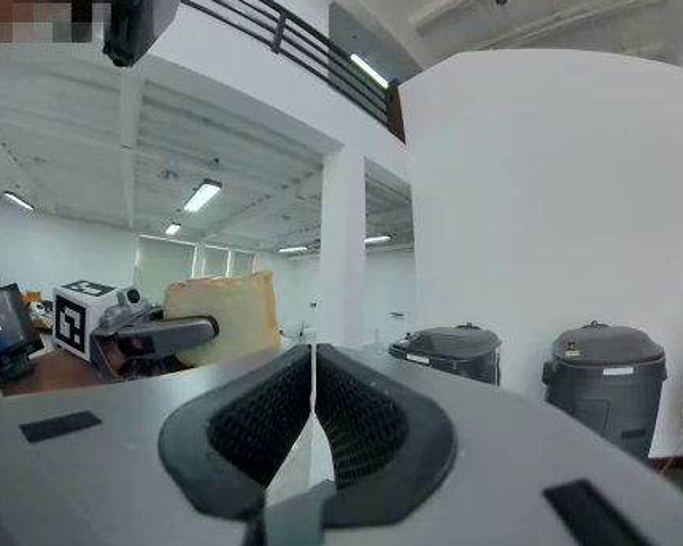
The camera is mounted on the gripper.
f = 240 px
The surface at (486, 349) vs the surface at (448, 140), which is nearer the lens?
The surface at (486, 349)

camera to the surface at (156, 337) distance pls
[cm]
21.5 cm

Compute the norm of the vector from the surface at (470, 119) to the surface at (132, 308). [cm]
229.1 cm

